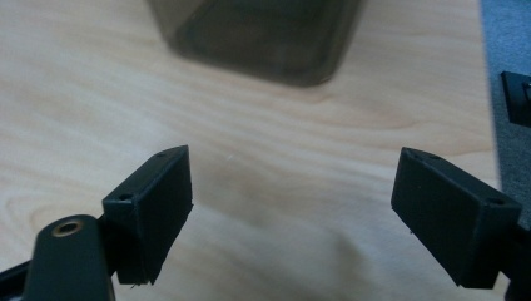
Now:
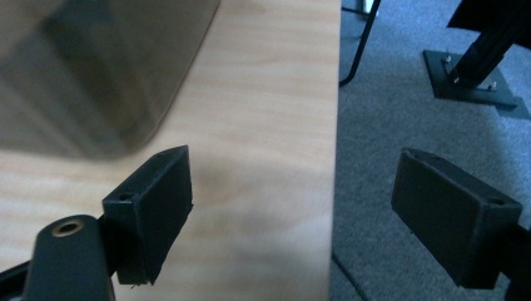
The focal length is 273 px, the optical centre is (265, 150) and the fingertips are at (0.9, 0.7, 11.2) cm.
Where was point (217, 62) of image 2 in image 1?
[373, 29]
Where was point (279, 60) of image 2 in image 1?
[426, 33]
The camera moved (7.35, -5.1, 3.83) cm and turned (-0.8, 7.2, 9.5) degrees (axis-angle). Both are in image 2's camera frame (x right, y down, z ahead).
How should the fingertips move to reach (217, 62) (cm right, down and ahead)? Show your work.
In image 1: (373, 29)
Lens distortion: small
Without the rotation = (373, 29) rotated by (0.8, -7.2, -9.5) degrees = (315, 16)
Parallax in x = 315 - 217 = 98 px
Pixels from centre = 315 - 265 = 50 px
Depth = (focal length × move right - pixels from centre × move ahead) / parallax = (273 × 7.35 - 50 × 3.83) / 98 = (2006.55 - 191.5) / 98 = 1815.05 / 98 = 18.5 cm
Right of the camera = (x - centre x) × depth / focal length = (217 - 265) × 18.5 / 273 = -3.3 cm
Down from the camera = (y - centre y) × depth / focal length = (62 - 150) × 18.5 / 273 = -6.0 cm
Offset = (right, down, depth) - fingertips = (-3.3, -6.0, 18.5) - (0.9, 0.7, 11.2) = (-4.2, -6.7, 7.3) cm
Would closing now pinch that exact spot? no
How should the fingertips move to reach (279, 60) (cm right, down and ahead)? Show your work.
In image 1: (426, 33)
Lens distortion: small
Without the rotation = (426, 33) rotated by (0.8, -7.2, -9.5) degrees = (364, 14)
Parallax in x = 364 - 279 = 85 px
Pixels from centre = 364 - 265 = 99 px
Depth = (focal length × move right - pixels from centre × move ahead) / parallax = (273 × 7.35 - 99 × 3.83) / 85 = (2006.55 - 379.17) / 85 = 1627.38 / 85 = 19.1 cm
Right of the camera = (x - centre x) × depth / focal length = (279 - 265) × 19.1 / 273 = 1.0 cm
Down from the camera = (y - centre y) × depth / focal length = (60 - 150) × 19.1 / 273 = -6.3 cm
Offset = (right, down, depth) - fingertips = (1.0, -6.3, 19.1) - (0.9, 0.7, 11.2) = (0.1, -7.0, 7.9) cm
Would closing now pinch that exact spot? no
